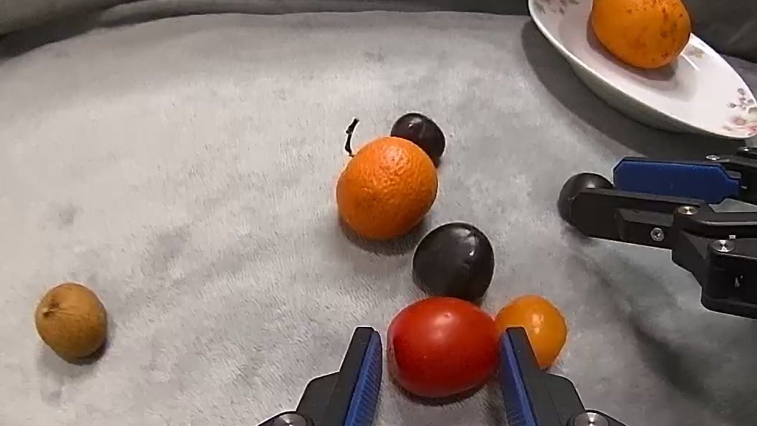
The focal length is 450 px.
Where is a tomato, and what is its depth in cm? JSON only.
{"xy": [442, 343], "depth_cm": 11.8}
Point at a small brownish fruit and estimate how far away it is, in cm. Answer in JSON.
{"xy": [69, 314], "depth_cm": 10.2}
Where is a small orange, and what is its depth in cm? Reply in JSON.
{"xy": [639, 16], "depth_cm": 25.0}
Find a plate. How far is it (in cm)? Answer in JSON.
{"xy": [692, 95], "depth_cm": 28.2}
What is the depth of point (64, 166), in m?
0.149
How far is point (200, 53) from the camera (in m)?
0.211
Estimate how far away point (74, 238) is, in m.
0.132
